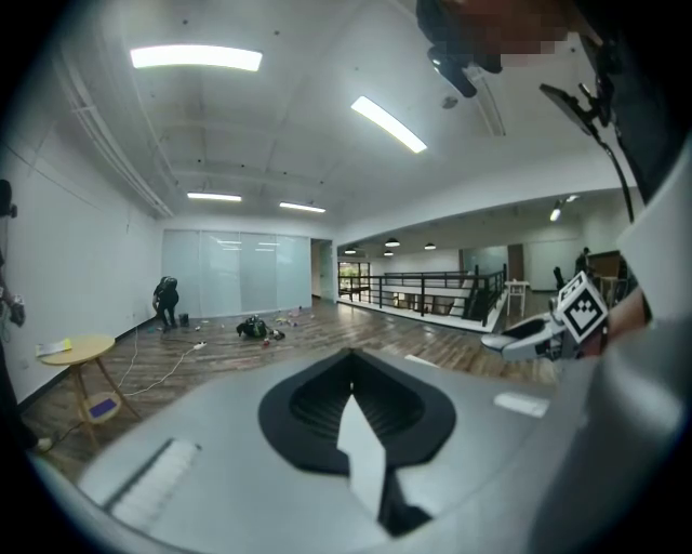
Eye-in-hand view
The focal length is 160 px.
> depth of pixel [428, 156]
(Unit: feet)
roughly 8.5 feet
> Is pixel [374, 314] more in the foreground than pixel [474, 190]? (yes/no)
no
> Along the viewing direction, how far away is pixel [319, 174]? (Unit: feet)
roughly 11.5 feet
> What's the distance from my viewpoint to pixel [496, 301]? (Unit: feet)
roughly 11.8 feet
